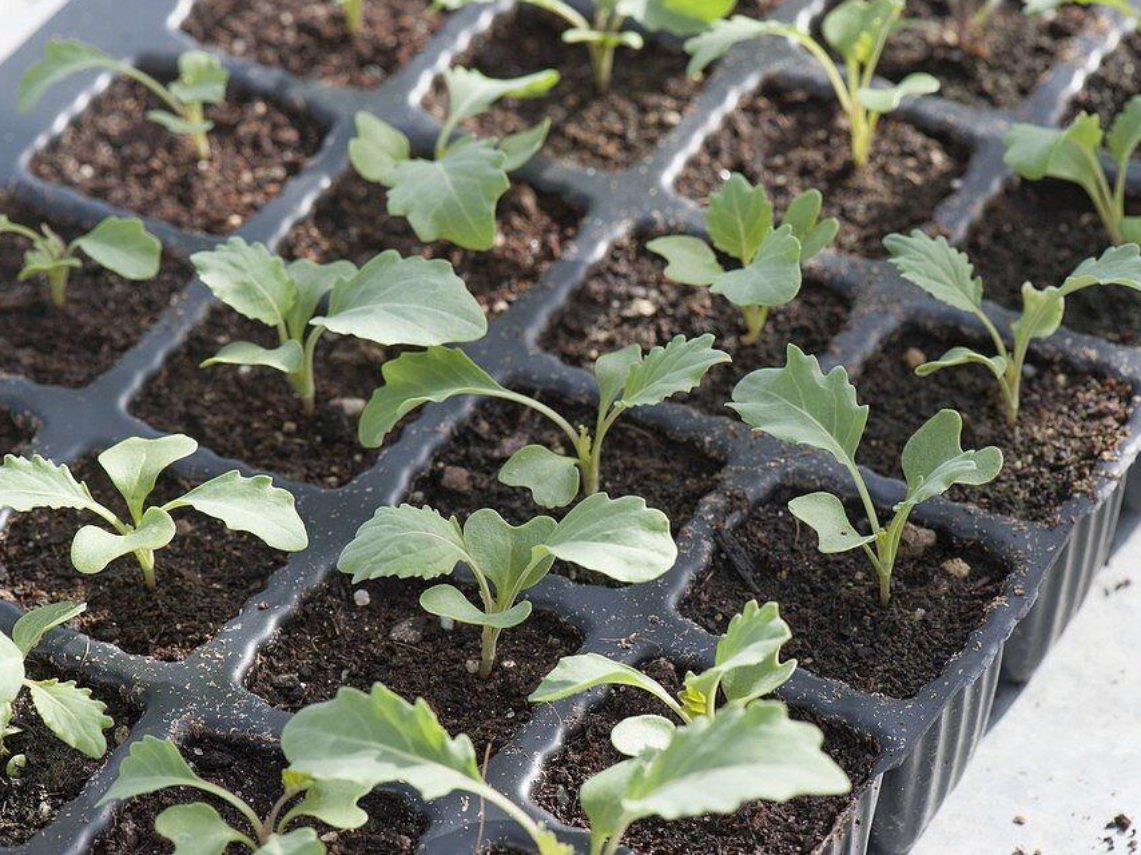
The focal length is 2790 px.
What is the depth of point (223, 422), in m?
0.474
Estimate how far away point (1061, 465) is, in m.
0.459
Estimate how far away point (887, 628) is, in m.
0.437
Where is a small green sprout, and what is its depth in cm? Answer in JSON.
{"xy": [543, 461], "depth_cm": 44.6}
